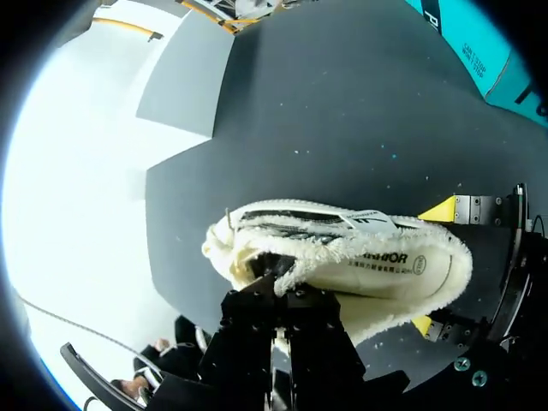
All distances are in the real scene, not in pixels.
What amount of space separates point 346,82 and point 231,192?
20.7cm

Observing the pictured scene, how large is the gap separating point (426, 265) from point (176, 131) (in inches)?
13.45

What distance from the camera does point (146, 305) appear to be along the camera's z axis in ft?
3.267

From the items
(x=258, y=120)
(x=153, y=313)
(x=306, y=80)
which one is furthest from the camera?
(x=153, y=313)

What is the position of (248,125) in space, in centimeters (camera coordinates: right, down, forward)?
(-4.3, -11.9, 23.2)

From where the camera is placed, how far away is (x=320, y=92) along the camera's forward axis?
6.96 inches

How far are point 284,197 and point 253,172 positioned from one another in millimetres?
57

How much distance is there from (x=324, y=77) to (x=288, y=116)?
0.071 meters

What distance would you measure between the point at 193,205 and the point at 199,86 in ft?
0.694

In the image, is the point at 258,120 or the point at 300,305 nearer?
the point at 300,305

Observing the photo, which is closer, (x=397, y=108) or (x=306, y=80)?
(x=397, y=108)

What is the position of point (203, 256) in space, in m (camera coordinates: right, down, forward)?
(-0.131, 0.079, 0.286)

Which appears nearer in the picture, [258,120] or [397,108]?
[397,108]

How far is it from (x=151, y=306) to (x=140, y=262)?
0.393 metres

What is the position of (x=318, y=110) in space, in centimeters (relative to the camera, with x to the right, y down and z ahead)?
(4.5, -11.3, 17.9)

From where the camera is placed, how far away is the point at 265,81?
8.55 inches

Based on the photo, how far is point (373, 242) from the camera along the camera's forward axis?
0.079 meters

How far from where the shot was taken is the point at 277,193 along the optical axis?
0.208 metres

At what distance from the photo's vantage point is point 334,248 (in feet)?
0.253

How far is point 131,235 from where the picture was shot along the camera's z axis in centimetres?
98.1

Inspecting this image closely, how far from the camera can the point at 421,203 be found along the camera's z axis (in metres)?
0.129

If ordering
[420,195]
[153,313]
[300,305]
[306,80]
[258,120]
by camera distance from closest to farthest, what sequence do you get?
[300,305] → [420,195] → [306,80] → [258,120] → [153,313]

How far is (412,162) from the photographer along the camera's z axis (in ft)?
0.434
